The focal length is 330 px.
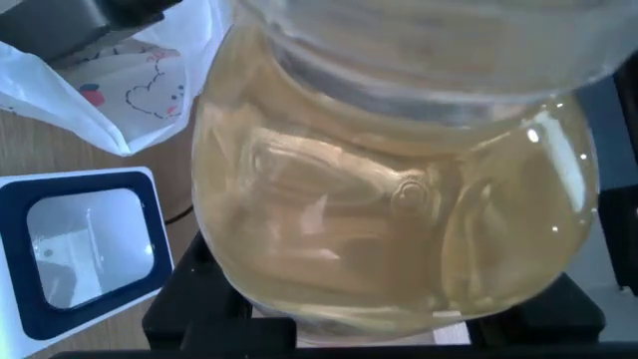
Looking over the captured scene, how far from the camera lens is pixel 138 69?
0.272 m

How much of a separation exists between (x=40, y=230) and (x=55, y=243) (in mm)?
10

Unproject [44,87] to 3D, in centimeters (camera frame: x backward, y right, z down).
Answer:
(-19.2, -16.4, -5.3)

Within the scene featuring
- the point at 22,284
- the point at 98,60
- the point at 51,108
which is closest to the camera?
the point at 22,284

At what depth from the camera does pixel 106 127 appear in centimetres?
23.3

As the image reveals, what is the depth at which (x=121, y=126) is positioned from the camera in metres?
0.250

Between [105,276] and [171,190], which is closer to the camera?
[105,276]

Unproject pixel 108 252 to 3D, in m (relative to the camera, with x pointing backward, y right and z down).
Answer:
(-0.204, -0.134, 0.049)

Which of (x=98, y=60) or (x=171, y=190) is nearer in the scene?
(x=98, y=60)

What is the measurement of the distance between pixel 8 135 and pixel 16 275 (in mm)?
114

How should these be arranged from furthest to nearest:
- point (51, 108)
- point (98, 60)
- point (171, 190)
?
point (171, 190)
point (98, 60)
point (51, 108)

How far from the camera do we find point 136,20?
22.4cm

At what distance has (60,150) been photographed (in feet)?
0.810

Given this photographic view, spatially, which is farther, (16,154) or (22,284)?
(16,154)

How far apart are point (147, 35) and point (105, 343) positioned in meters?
0.260

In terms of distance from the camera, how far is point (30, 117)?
22.1 cm

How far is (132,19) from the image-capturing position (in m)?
0.222

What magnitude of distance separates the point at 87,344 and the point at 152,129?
6.69 inches

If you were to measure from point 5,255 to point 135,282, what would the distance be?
0.074m

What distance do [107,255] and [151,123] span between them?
114 millimetres

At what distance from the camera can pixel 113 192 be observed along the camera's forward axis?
216 mm

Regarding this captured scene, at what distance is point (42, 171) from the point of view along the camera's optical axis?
232 mm

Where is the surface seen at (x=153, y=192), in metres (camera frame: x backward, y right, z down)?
(-0.243, -0.124, 0.013)
